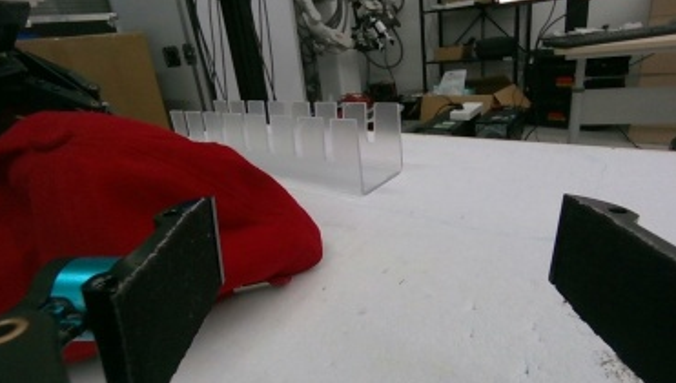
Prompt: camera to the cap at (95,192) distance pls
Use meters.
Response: 0.18 m.

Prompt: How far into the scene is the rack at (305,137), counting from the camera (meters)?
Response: 0.36 m.

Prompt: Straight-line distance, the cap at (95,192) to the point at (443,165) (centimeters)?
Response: 30 cm.

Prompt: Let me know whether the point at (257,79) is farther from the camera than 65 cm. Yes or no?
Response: Yes.

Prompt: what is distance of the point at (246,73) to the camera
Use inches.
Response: 52 in.

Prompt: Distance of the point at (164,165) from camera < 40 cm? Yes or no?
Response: Yes.

